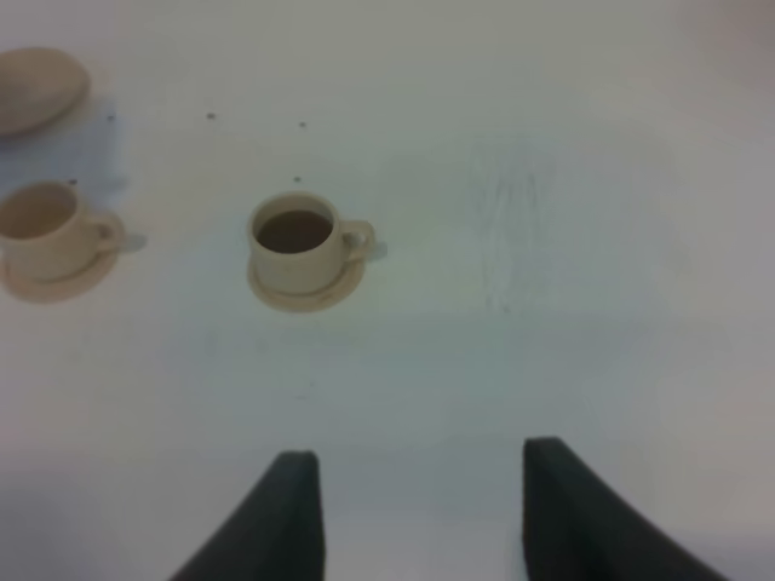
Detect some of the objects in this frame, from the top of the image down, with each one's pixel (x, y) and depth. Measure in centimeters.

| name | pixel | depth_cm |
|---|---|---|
| beige coaster | [38, 85] | 59.0 |
| beige cup | [49, 233] | 46.9 |
| beige cup | [316, 269] | 44.2 |
| beige coaster | [351, 275] | 47.3 |
| beige coaster | [26, 289] | 47.7 |

